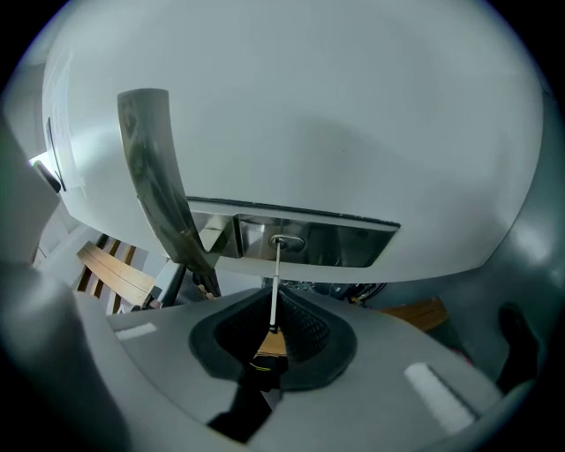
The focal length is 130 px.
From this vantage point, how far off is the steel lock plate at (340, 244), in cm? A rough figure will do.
14
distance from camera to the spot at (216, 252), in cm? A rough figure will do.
12
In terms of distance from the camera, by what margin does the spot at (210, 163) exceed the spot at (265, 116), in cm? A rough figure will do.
2
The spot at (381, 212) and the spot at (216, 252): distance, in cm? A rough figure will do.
17
